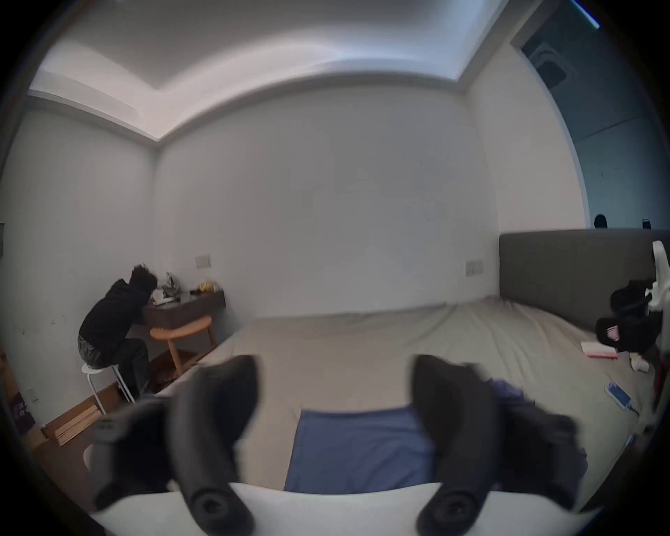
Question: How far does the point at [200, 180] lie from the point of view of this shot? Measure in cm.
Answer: about 138.0cm

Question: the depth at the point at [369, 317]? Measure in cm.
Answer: about 128.8cm

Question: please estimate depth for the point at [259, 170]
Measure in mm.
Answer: about 1340mm

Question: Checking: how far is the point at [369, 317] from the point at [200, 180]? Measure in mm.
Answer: about 1808mm

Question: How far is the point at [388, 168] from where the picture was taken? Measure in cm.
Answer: about 128.5cm

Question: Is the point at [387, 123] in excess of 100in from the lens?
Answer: no

